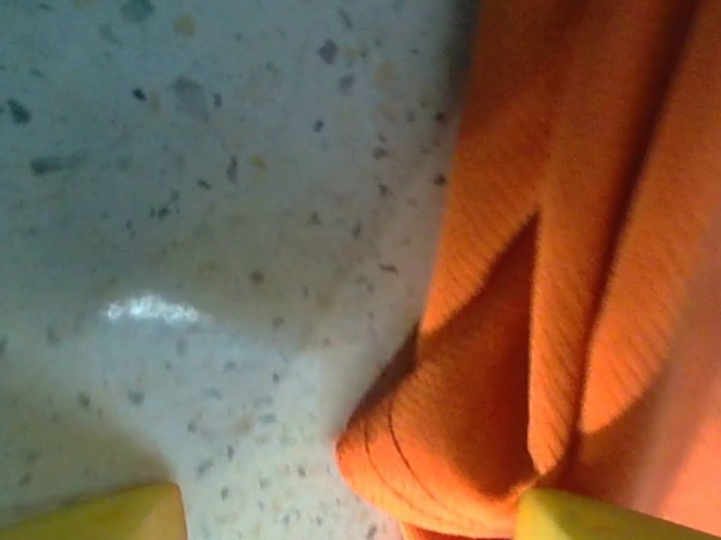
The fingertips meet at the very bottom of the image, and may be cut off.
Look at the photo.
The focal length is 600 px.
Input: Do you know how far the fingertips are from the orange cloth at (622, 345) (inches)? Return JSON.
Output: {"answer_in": 1.9}
